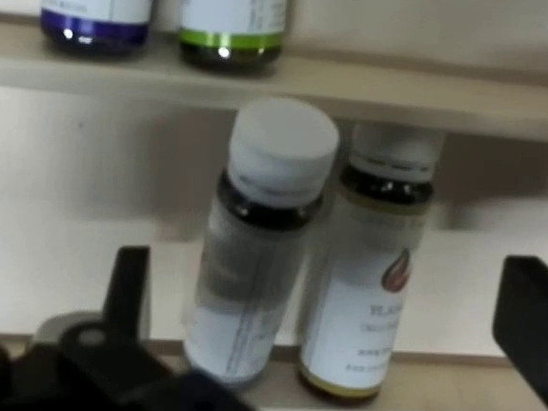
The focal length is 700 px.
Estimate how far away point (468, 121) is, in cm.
16.2
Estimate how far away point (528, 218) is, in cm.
20.2
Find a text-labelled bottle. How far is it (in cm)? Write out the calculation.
Location: (382, 196)
Edges: (326, 251), (411, 272)
Apparent size = √((411 − 326)² + (272 − 251)²) = 88 px
True size ≈ 2.3 cm
Distance = focal length × true size ÷ apparent size = 700 × 2.3 ÷ 88 = 18.3 cm
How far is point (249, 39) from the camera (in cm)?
15.3
